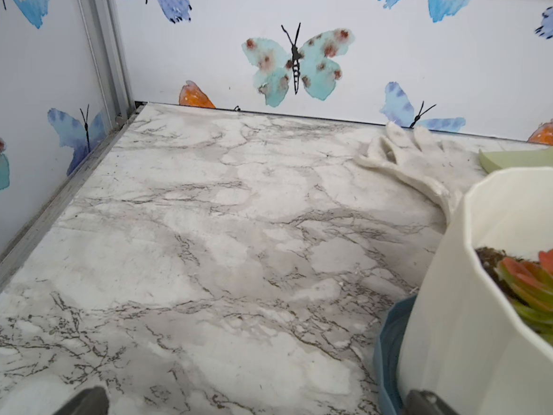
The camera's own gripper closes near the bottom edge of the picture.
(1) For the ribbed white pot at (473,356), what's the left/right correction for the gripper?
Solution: Right by 83 mm.
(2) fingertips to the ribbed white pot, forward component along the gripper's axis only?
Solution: Roughly 25 mm.
